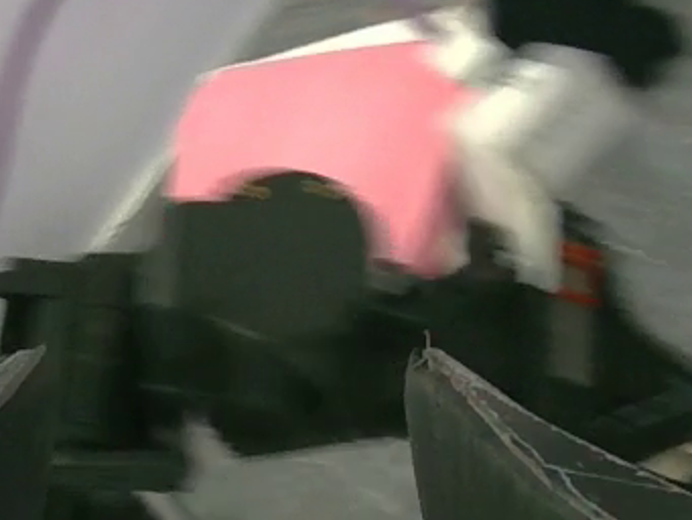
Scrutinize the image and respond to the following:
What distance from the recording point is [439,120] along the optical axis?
0.563m

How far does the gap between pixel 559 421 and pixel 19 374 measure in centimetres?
22.4

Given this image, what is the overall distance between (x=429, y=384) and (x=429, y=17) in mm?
561

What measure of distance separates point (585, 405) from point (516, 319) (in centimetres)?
3.7

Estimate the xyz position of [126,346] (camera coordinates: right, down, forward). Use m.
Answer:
(-0.078, 0.031, 0.303)

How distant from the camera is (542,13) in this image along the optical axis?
542mm

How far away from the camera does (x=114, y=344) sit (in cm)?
30.0

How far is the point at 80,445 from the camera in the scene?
0.288 meters

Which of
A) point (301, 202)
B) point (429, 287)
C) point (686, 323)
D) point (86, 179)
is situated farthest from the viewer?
point (86, 179)

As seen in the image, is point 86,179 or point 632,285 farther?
point 86,179

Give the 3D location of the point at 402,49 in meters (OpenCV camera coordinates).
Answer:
(0.037, -0.143, 0.607)

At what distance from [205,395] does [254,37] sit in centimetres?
54.0

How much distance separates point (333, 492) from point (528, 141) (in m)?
0.311

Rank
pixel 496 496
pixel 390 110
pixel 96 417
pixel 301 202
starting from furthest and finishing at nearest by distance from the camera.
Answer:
pixel 390 110, pixel 96 417, pixel 301 202, pixel 496 496

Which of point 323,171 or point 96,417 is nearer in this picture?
point 96,417

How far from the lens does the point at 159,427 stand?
30.1 centimetres

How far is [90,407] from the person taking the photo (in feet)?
0.945

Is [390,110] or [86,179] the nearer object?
[390,110]

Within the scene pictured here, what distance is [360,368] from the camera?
27.1 cm

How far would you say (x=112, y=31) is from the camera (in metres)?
0.752

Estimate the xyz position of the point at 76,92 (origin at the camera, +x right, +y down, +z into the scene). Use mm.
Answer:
(-239, -148, 754)

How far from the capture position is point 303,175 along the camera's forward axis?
0.259 metres

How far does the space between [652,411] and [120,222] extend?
54.6cm
